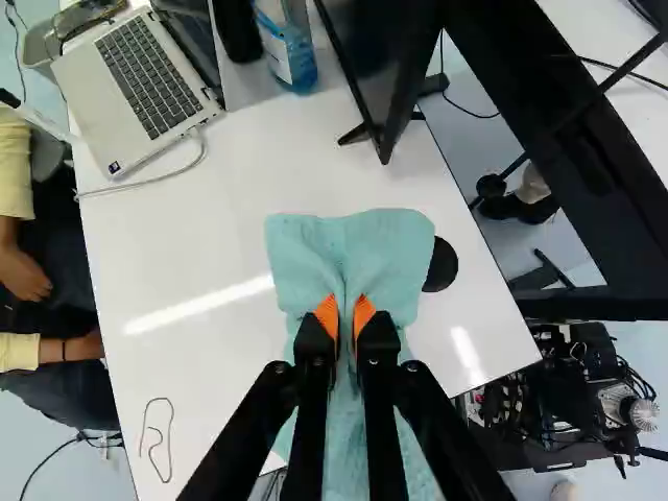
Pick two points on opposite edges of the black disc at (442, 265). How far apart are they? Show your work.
Actual size ≈ 7.6 cm
Endpoints: (436, 291), (449, 243)
Size in the image = √((449 - 436)² + (291 - 243)²) = 50 px
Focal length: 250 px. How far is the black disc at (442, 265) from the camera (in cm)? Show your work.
Distance = focal length · actual size / size in the image = 250 · 7.6 / 50 = 38.0 cm
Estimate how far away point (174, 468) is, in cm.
33.0
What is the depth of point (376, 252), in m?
0.220
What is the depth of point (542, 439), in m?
0.858
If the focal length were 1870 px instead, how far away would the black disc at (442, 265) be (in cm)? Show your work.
Distance = focal length · actual size / size in the image = 1870 · 7.6 / 50 = 284.2 cm
